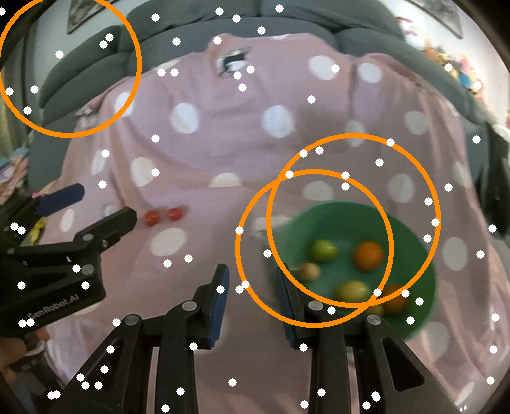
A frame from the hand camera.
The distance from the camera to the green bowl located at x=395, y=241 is 0.23 m.
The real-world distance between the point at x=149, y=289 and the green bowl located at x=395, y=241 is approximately 0.36 m.
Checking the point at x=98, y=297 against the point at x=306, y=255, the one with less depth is the point at x=98, y=297.
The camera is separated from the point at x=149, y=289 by 0.24 m.
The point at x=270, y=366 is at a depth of 0.15 m.
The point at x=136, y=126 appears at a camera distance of 0.37 m.
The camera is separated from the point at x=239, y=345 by 0.16 m.
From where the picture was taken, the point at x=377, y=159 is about 0.38 m away.
